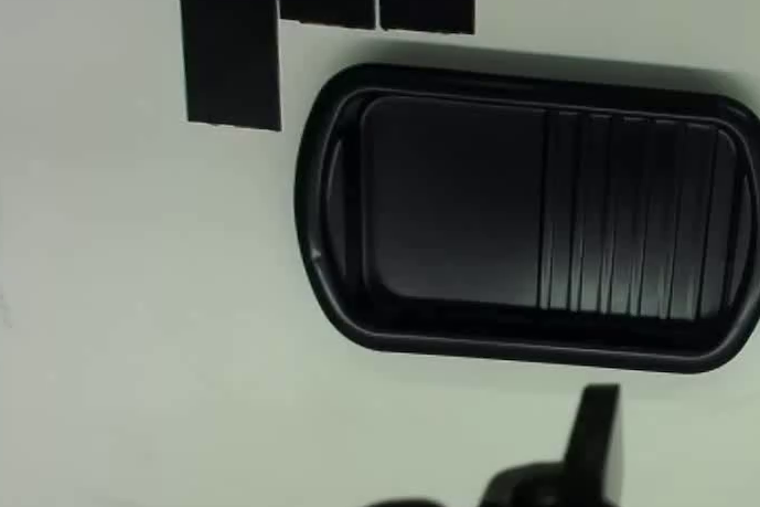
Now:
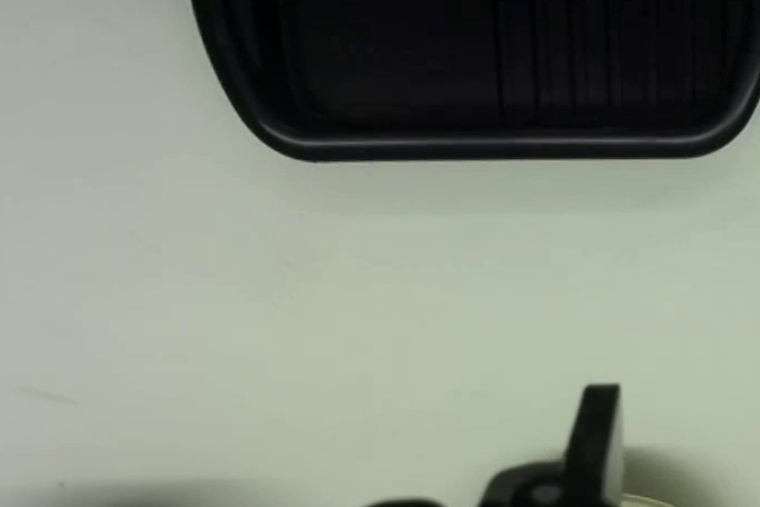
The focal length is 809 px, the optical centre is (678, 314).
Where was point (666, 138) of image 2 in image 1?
[672, 357]
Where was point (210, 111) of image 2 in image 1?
[293, 293]
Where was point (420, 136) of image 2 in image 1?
[470, 338]
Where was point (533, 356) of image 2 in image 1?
out of view
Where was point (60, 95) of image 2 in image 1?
[169, 270]
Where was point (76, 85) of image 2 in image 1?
[184, 263]
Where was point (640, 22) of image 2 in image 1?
[659, 259]
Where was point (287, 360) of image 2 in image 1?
[332, 494]
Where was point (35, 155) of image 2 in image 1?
[141, 314]
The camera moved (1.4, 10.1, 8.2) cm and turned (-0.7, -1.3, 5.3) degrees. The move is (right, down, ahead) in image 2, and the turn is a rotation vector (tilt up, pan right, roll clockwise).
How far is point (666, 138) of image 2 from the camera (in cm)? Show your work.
Match in image 1: (672, 357)
Lens distortion: small
Corrected for the turn = (672, 357) rotated by (0.7, 1.3, -5.3) degrees = (694, 347)
Disparity in y = 347 - 138 = 209 px
Pixels from centre = 347 - 314 = 33 px
Depth = (focal length × move down - pixels from centre × move ahead) / disparity = (809 × 10.1 - 33 × 8.2) / 209 = (8170.9 - 270.6) / 209 = 7900.3 / 209 = 37.8 cm
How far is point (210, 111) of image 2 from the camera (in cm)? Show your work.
Match in image 1: (293, 293)
Lens distortion: small
Corrected for the turn = (293, 293) rotated by (0.7, 1.3, -5.3) degrees = (314, 318)
Disparity in y = 318 - 111 = 207 px
Pixels from centre = 318 - 314 = 4 px
Depth = (focal length × move down - pixels from centre × move ahead) / disparity = (809 × 10.1 - 4 × 8.2) / 207 = (8170.9 - 32.8) / 207 = 8138.1 / 207 = 39.3 cm
